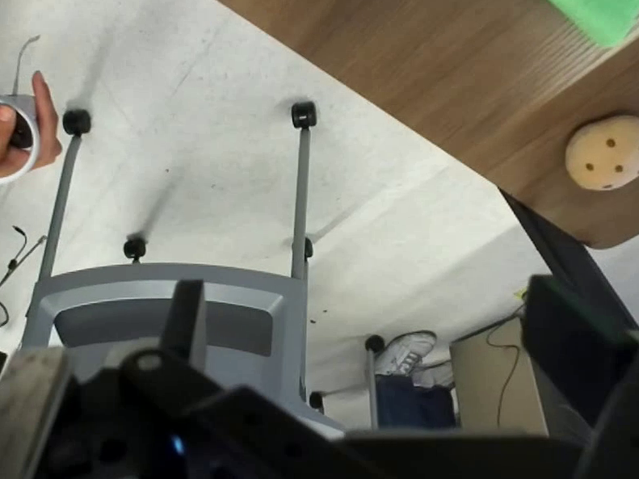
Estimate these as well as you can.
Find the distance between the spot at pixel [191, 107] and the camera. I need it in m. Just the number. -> 1.245
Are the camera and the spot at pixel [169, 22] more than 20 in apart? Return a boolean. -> True
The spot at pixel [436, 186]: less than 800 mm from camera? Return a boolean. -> False
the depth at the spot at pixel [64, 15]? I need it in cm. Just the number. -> 108.1
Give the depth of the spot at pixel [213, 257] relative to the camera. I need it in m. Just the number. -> 1.643
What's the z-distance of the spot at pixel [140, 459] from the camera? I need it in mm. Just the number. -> 113
